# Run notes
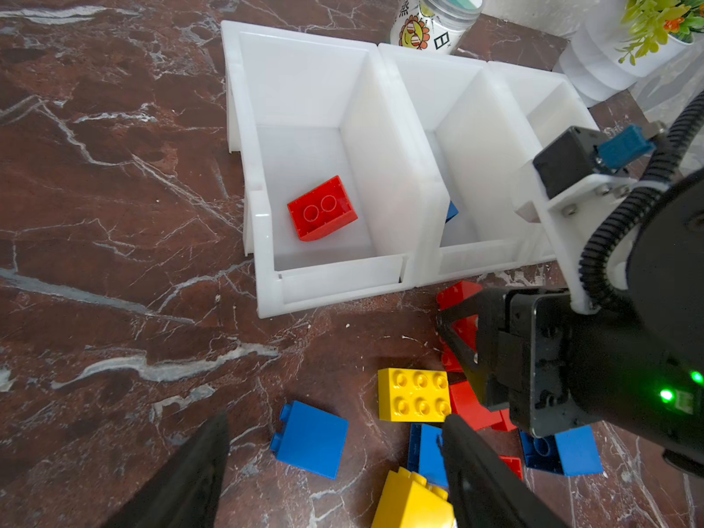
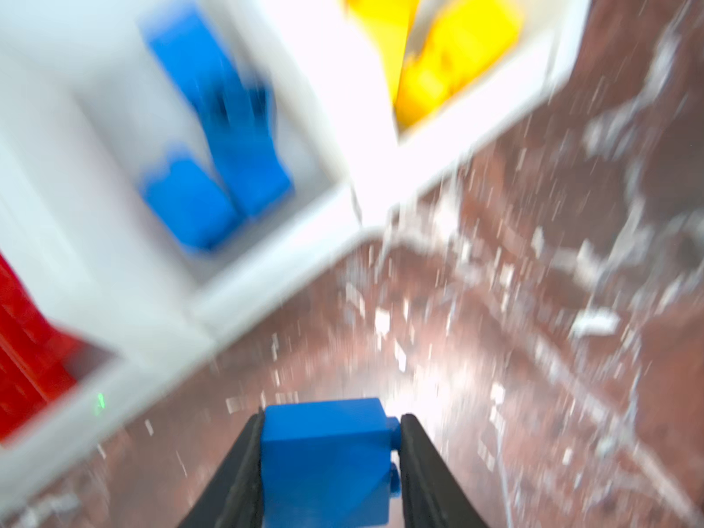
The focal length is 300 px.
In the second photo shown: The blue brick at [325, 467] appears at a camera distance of 3.2 inches.
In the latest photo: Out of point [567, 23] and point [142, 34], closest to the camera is point [567, 23].
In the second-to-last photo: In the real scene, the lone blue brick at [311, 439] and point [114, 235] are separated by 7.3 inches, point to point.
